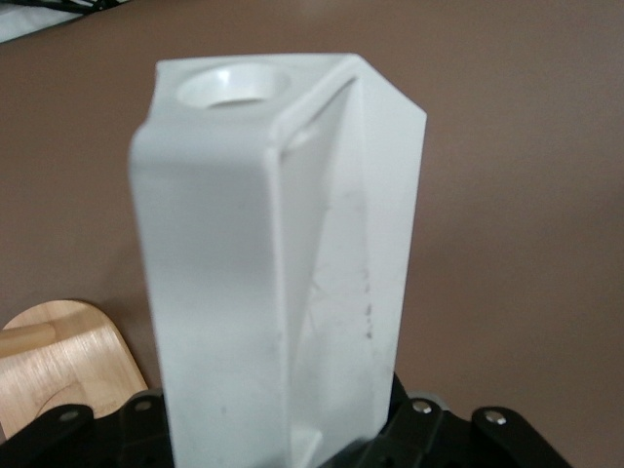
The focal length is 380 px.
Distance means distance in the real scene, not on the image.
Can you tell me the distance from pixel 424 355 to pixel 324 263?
0.409 m

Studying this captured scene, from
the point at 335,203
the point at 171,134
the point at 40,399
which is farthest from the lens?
the point at 40,399

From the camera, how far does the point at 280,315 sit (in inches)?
2.69

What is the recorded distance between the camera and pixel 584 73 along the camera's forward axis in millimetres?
529

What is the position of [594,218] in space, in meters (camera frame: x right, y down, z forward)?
(0.374, -0.026, 0.502)

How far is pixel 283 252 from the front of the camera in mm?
65

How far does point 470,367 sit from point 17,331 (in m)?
0.483

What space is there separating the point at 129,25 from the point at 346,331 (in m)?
0.514

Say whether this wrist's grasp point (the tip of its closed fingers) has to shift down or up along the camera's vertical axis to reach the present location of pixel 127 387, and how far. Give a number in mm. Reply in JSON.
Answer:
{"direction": "down", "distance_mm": 96}

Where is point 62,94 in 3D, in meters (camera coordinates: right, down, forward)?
(-0.294, -0.168, 0.437)

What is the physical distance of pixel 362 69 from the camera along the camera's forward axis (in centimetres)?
7.9

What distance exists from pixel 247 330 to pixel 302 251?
1.8 cm

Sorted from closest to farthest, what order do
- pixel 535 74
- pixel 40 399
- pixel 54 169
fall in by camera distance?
pixel 40 399, pixel 54 169, pixel 535 74

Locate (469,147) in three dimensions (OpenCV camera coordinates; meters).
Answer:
(0.202, -0.118, 0.492)

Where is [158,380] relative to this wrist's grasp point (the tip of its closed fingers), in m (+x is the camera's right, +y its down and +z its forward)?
(-0.161, 0.094, 0.247)

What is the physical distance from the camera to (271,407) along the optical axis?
0.236 feet

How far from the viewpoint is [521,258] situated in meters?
0.482

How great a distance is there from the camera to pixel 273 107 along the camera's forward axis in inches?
2.54

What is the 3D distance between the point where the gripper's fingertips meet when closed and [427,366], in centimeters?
33.4

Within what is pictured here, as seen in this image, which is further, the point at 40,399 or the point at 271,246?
the point at 40,399

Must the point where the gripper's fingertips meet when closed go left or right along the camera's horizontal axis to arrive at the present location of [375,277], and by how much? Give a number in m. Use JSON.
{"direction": "right", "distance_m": 0.026}

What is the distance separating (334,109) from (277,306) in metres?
0.039

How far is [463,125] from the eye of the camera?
1.625 ft

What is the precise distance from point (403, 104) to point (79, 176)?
445mm

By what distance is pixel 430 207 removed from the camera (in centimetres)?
47.6

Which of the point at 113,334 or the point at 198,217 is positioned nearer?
the point at 198,217
